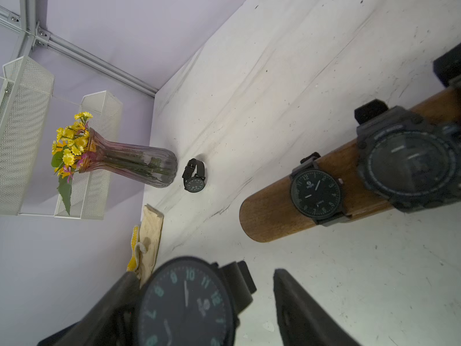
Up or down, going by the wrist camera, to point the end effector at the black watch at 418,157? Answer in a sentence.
From the wrist cam's viewpoint, getting the tool on the black watch at 418,157 means going up.
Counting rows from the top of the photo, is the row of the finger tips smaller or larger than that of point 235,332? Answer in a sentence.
The row number is smaller for the finger tips.
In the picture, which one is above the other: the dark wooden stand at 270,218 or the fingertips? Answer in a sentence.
The dark wooden stand at 270,218 appears above the fingertips in the picture.
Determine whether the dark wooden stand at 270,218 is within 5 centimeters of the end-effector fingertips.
no
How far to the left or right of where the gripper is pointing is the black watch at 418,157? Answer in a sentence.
The side offset from the fingertips to the black watch at 418,157 works out to 13.1 centimeters right.
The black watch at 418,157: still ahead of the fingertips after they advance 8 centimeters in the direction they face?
no
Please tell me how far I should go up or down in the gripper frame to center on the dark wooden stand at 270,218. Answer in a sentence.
In gripper coordinates, the vertical correction needed to align with the dark wooden stand at 270,218 is 4.5 centimeters down.
